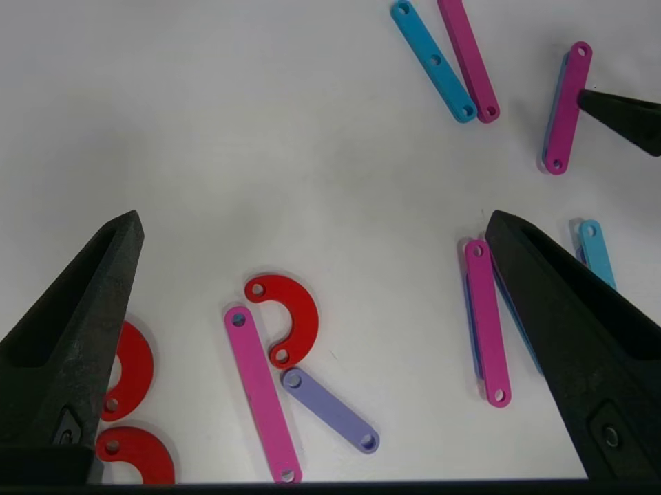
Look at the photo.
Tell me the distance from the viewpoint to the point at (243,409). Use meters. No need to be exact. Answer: 0.31 meters.
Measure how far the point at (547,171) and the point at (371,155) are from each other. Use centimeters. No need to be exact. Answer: 16 centimeters.
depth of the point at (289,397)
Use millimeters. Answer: 320 millimeters.
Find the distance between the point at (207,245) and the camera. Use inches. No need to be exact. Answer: 13 inches.
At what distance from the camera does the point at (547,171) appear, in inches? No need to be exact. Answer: 16 inches.
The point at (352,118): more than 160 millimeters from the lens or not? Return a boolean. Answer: True
